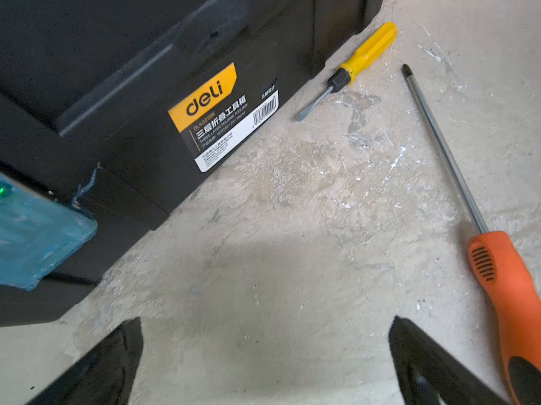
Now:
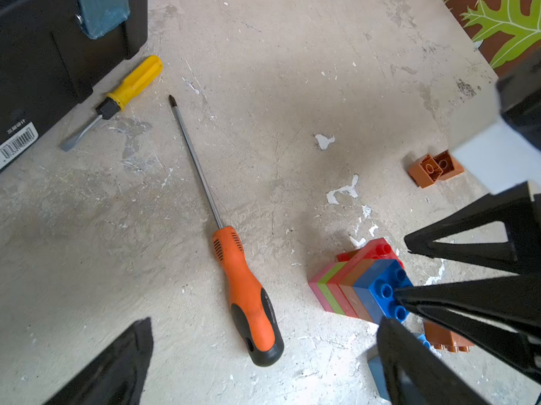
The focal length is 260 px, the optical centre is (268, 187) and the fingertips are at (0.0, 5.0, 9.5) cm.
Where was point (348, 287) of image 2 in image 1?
out of view
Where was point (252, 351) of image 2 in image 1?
out of view
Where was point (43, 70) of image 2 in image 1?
[298, 31]
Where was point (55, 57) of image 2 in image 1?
[309, 17]
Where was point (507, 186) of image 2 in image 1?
out of view
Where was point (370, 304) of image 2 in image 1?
out of view
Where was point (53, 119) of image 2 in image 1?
[290, 92]
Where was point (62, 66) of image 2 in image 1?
[311, 29]
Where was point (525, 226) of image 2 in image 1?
out of view
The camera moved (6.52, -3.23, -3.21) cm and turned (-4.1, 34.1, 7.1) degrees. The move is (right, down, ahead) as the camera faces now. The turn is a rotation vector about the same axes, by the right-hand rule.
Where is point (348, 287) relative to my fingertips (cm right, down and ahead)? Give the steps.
In image 1: out of view, so can't triangulate
Depth ≈ 19.8 cm
Right of the camera ≈ 6.1 cm
Down from the camera ≈ 7.2 cm
Offset = (right, down, depth) − fingertips = (6.1, 7.2, 19.8) − (0.0, 5.0, 9.5) = (6.1, 2.2, 10.3) cm
Between the fingers? no
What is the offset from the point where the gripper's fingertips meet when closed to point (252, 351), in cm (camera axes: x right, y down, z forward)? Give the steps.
In image 1: out of view, so can't triangulate
Depth ≈ 20.4 cm
Right of the camera ≈ -1.3 cm
Down from the camera ≈ 12.1 cm
Offset = (right, down, depth) − fingertips = (-1.3, 12.1, 20.4) − (0.0, 5.0, 9.5) = (-1.3, 7.1, 10.9) cm
Between the fingers? no
